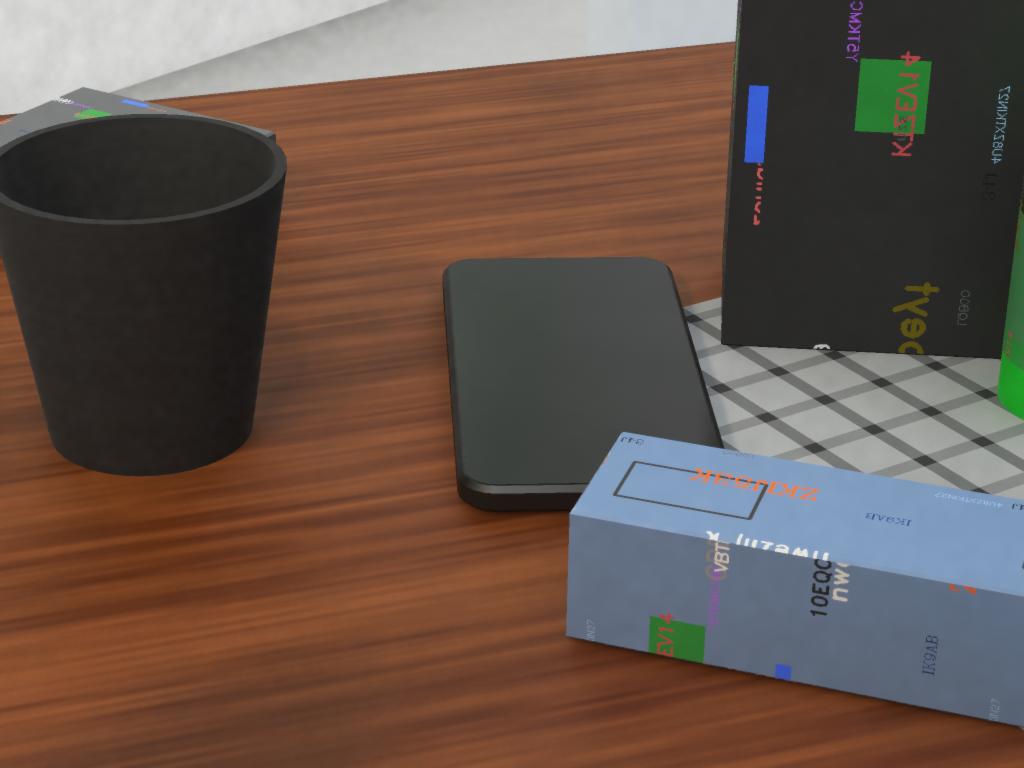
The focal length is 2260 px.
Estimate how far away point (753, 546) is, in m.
0.521
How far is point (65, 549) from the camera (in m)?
0.585
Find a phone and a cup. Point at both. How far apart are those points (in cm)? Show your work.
Phone: pixel (564, 373), depth ≈ 66.0 cm
Cup: pixel (143, 291), depth ≈ 58.6 cm
Offset in the image plane ≈ 11.3 cm
Depth offset = 66.0 − 58.6 = 7.4 cm
Distance = √(offset in the image plane² + depth offset²) = √(11.3² + 7.4²) = 13.5 cm
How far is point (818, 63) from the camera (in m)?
0.653
